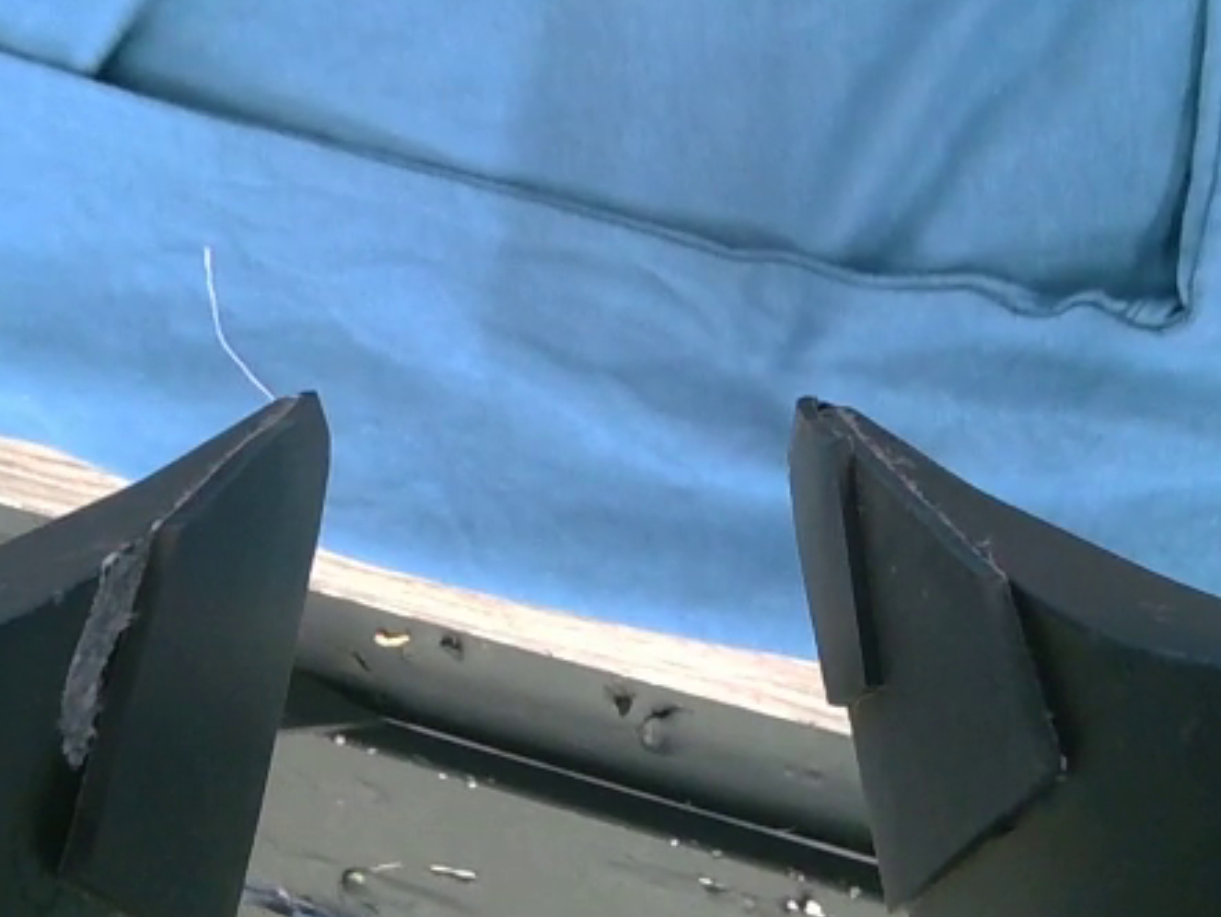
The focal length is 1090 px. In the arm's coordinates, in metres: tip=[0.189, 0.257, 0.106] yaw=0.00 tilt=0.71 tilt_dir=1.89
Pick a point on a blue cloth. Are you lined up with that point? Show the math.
Blue cloth: at (633, 45)
Going straight down, the gripper lands at: (673, 305)
Offset right in the picture ≈ -0.009 m
Offset up in the picture ≈ 0.054 m
Picture right, in the arm's axes = (cos(yaw), sin(yaw)) = (cos(0.00), sin(0.00)) = (1.000, 0.000)
Picture up, in the arm's axes = (-sin(yaw), cos(yaw)) = (0.000, 1.000)
Move = offset right · picture right + offset up · picture up = -0.009 · (1.000, 0.000) + 0.054 · (0.000, 1.000) = (-0.009, 0.054) m
Target = tip + move = (0.189, 0.257) + (-0.009, 0.054) = (0.180, 0.311) m
Length of the move = √((-0.009)² + 0.054²) = 0.055 m
Lined up (within 0.02 m)? 0.055 ≥ 0.02, so no
